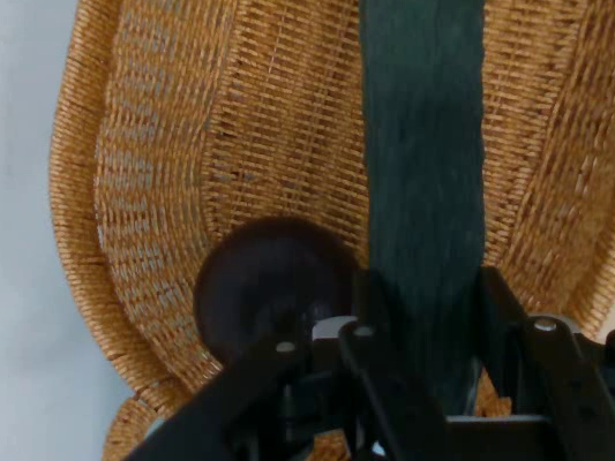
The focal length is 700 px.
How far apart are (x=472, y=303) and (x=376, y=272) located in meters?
0.026

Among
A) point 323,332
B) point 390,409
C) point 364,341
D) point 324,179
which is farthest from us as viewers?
point 324,179

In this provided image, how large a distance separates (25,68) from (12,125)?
0.034 meters

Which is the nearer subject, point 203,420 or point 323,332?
point 203,420

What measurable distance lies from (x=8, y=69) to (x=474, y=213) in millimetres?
320

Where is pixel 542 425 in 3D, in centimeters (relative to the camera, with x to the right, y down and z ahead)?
(4.0, 3.3, 11.8)

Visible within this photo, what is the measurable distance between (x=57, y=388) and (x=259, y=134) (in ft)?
0.646

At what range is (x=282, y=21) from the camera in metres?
0.355

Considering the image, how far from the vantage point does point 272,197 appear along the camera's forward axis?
1.194ft

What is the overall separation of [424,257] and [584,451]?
0.083 metres

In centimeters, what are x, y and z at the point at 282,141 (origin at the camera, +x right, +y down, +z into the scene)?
(-1.3, -4.6, 36.1)

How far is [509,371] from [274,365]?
0.054 meters

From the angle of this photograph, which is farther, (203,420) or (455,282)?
(455,282)

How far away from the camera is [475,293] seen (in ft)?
0.600

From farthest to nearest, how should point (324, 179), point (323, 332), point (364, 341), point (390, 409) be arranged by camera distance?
point (324, 179), point (323, 332), point (364, 341), point (390, 409)

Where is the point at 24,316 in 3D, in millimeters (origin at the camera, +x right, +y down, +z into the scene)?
(-168, 51, 420)

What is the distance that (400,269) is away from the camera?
18.3 cm

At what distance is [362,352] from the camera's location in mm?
133

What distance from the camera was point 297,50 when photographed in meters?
0.355

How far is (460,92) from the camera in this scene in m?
0.177

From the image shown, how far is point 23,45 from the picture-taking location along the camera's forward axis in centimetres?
39.9

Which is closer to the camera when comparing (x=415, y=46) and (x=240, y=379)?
(x=240, y=379)

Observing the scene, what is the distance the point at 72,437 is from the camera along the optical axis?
0.417 m
